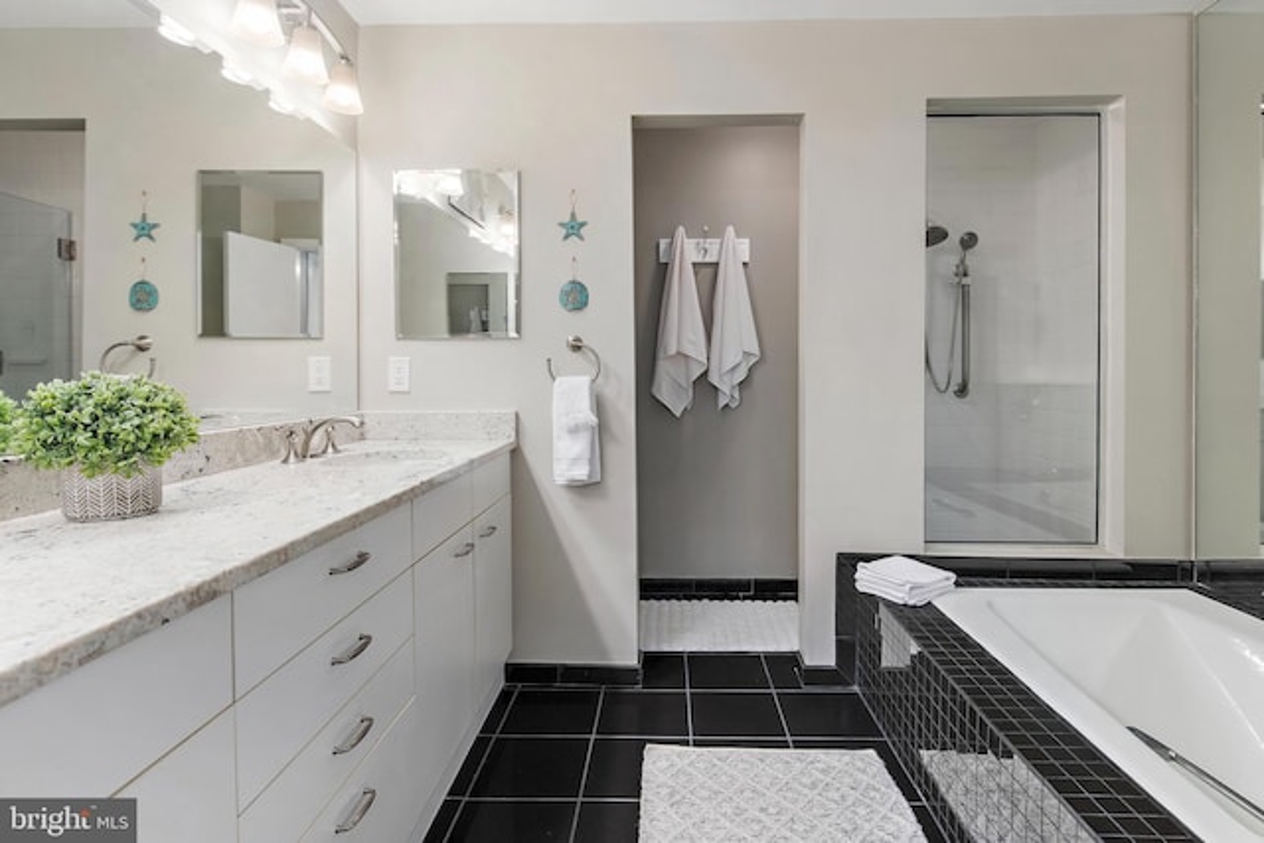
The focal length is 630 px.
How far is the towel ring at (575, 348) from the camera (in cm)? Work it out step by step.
Edges: (545, 359), (600, 359)
Physical span ≈ 20.8 cm
Span in pixels = 600 − 545 = 55 px
Distance from the camera = focal length × physical span / span in pixels = 630 × 20.8 / 55 = 238.3 cm
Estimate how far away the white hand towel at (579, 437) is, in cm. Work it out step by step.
Edges: (573, 375), (577, 486)
Physical span ≈ 40.1 cm
Span in pixels = √((577 − 573)² + (486 − 375)²) = 111 px
Distance from the camera = focal length × physical span / span in pixels = 630 × 40.1 / 111 = 227.6 cm
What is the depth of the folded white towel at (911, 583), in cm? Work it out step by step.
Edges: (856, 565), (947, 592)
Physical span ≈ 29.6 cm
Span in pixels = √((947 − 856)² + (592 − 565)²) = 95 px
Distance from the camera = focal length × physical span / span in pixels = 630 × 29.6 / 95 = 196.3 cm
